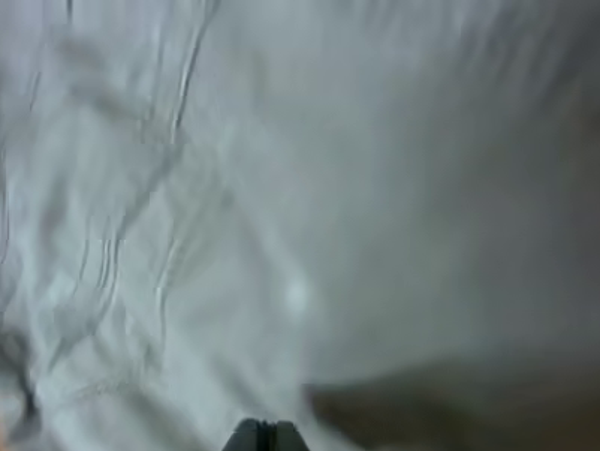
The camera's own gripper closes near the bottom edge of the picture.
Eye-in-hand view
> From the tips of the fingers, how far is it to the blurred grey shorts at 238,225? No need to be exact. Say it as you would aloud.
Six centimetres.
